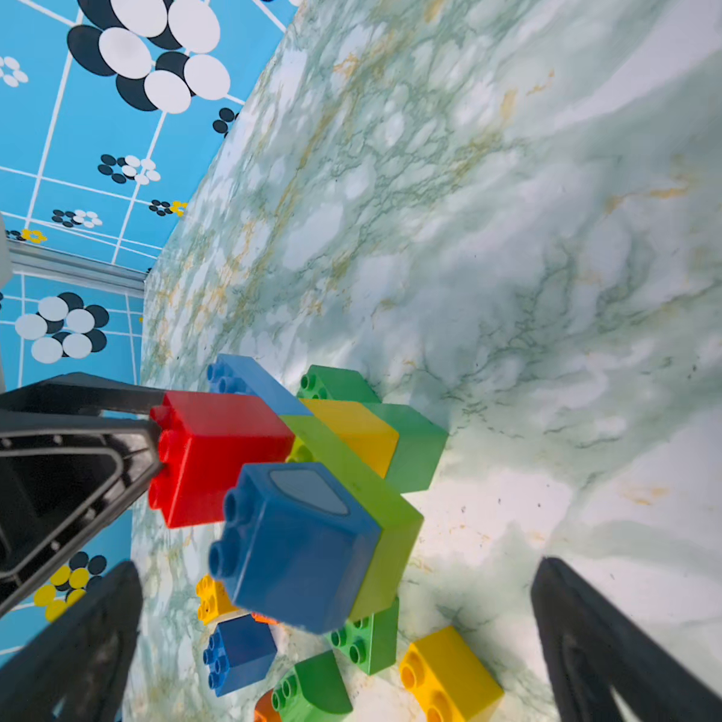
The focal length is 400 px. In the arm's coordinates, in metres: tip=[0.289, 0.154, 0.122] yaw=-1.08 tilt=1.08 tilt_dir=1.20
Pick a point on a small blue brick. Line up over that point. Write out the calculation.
Small blue brick: at (289, 558)
Spot straight below the gripper: (547, 538)
Error right in the image ≈ -0.014 m
Error up in the image ≈ 0.003 m
Image right, in the arm's axes = (cos(yaw), sin(yaw)) = (cos(-1.08), sin(-1.08)) = (0.471, -0.882)
Image up, in the arm's axes = (-sin(yaw), cos(yaw)) = (0.882, 0.471)
Move = error right × image right + error up × image up = -0.014 × (0.471, -0.882) + 0.003 × (0.882, 0.471) = (-0.004, 0.014) m
New position = tip + move = (0.289, 0.154) + (-0.004, 0.014) = (0.285, 0.168) m
Length of the move = √((-0.004)² + 0.014²) = 0.015 m
Already lined up (within 0.02 m)? 0.015 < 0.02, so yes
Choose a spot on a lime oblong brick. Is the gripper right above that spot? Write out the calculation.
Lime oblong brick: at (398, 517)
Spot straight below the gripper: (547, 538)
Error right in the image ≈ -0.003 m
Error up in the image ≈ 0.012 m
Image right, in the arm's axes = (cos(yaw), sin(yaw)) = (cos(-1.08), sin(-1.08)) = (0.471, -0.882)
Image up, in the arm's axes = (-sin(yaw), cos(yaw)) = (0.882, 0.471)
Move = error right × image right + error up × image up = -0.003 × (0.471, -0.882) + 0.012 × (0.882, 0.471) = (0.009, 0.008) m
New position = tip + move = (0.289, 0.154) + (0.009, 0.008) = (0.298, 0.162) m
Length of the move = √(0.009² + 0.008²) = 0.012 m
Lined up (within 0.02 m)? 0.012 < 0.02, so yes
